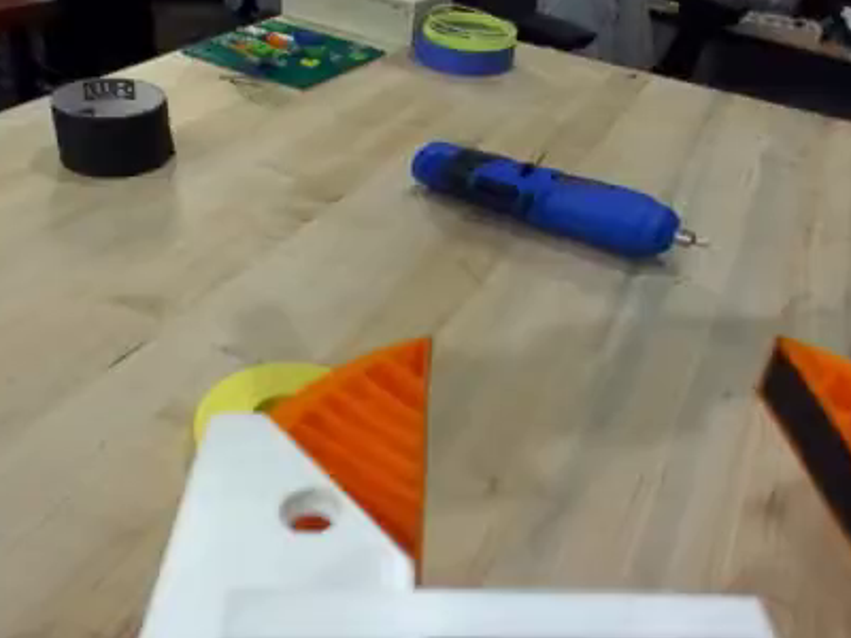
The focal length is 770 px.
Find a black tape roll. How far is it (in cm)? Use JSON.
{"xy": [111, 126], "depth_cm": 56.3}
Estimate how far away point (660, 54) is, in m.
1.83
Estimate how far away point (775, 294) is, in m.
0.54
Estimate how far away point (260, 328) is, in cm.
45.3
